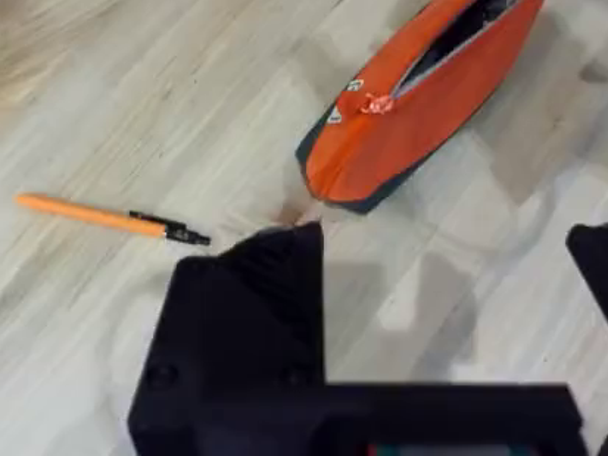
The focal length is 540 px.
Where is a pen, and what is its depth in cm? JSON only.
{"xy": [139, 222], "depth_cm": 39.8}
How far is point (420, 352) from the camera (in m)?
0.406
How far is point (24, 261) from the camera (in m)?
0.393
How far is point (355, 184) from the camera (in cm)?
37.8
